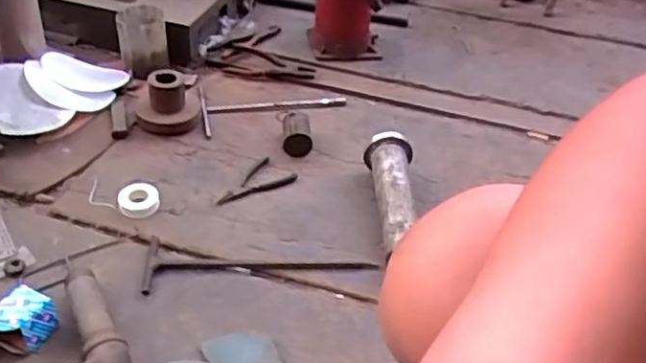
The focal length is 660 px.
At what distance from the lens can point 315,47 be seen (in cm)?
167.7

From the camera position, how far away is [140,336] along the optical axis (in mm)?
897

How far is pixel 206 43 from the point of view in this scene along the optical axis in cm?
163.8

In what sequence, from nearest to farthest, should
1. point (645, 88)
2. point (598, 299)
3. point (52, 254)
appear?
point (598, 299), point (645, 88), point (52, 254)

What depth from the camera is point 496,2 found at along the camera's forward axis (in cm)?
211.8

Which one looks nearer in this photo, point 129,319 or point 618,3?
point 129,319

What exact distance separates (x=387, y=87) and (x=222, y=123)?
411 millimetres

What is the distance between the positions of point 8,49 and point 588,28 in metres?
1.571

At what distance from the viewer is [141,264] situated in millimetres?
979

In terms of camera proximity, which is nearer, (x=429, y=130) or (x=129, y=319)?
(x=129, y=319)

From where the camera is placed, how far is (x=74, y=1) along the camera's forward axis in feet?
5.204

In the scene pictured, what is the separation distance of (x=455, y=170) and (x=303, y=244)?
0.372 m

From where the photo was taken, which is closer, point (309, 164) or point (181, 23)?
point (309, 164)

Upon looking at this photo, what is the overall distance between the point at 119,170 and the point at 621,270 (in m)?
1.059

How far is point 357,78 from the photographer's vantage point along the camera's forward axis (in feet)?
5.101

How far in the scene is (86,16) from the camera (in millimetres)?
1581

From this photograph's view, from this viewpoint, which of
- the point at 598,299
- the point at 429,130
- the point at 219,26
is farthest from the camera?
the point at 219,26

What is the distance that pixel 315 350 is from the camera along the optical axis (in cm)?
88.3

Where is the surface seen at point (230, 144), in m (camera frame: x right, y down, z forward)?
(-0.182, -0.073, 1.294)

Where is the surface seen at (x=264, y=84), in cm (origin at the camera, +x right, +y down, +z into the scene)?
(-13.5, -22.1, 150.9)

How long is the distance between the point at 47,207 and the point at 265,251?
0.378 m

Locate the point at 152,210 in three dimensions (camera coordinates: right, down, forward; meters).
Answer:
(-0.282, 0.048, 1.092)

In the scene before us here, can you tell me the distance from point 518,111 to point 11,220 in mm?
1041
